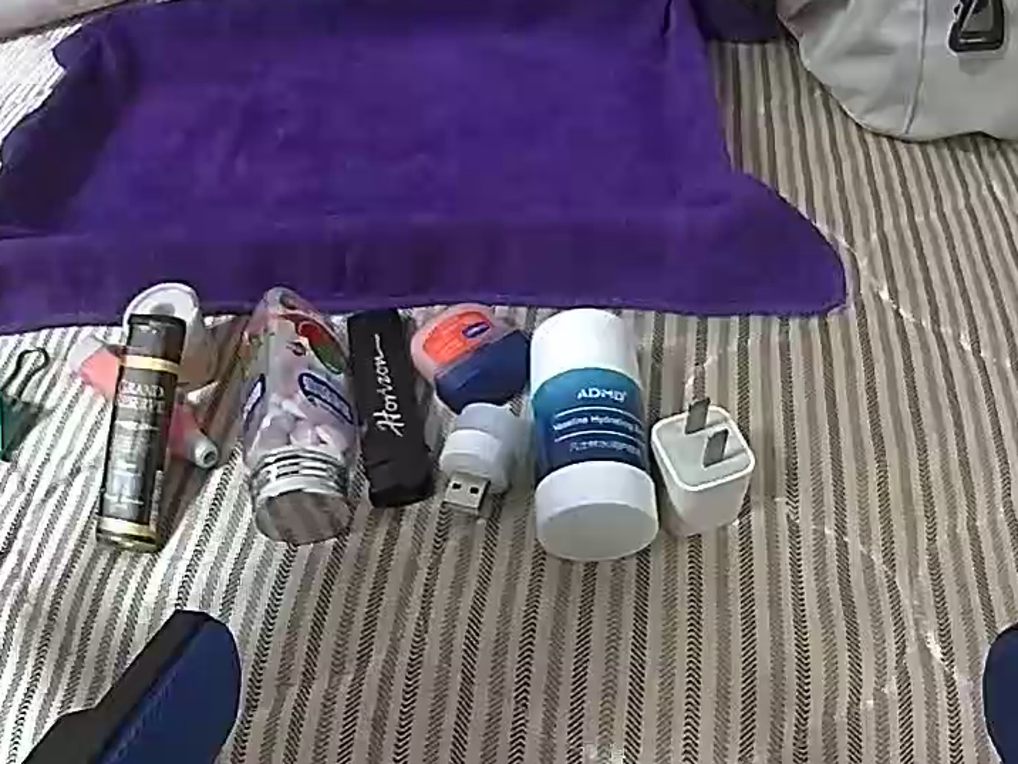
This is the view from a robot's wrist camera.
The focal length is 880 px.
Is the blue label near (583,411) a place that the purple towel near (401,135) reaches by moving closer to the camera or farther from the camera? closer
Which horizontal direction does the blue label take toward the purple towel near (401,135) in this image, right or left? left
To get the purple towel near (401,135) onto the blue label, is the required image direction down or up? down
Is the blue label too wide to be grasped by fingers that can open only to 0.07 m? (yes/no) No.
